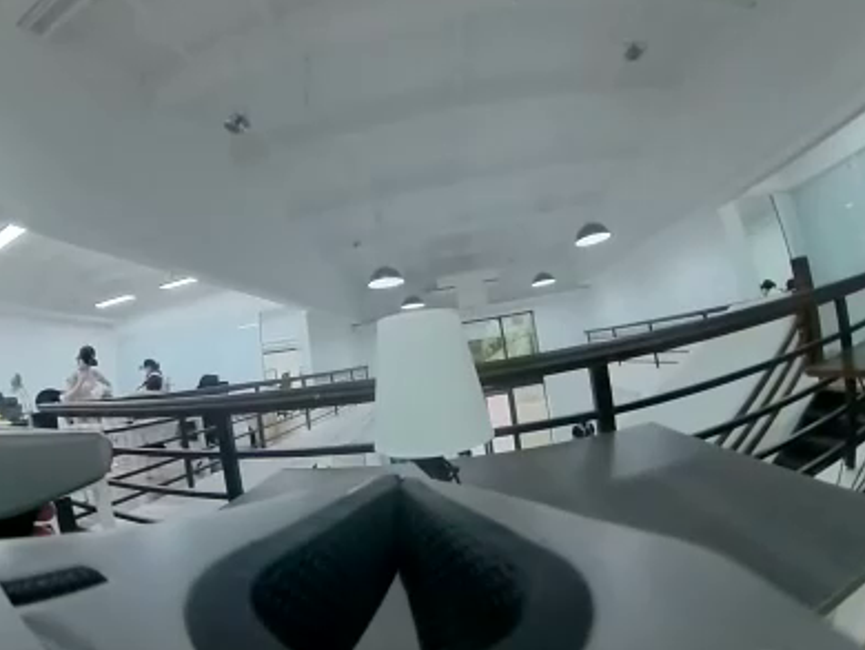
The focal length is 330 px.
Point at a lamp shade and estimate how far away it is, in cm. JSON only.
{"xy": [431, 389], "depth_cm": 38.4}
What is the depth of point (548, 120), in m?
3.329
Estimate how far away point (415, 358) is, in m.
0.398
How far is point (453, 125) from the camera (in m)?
3.304
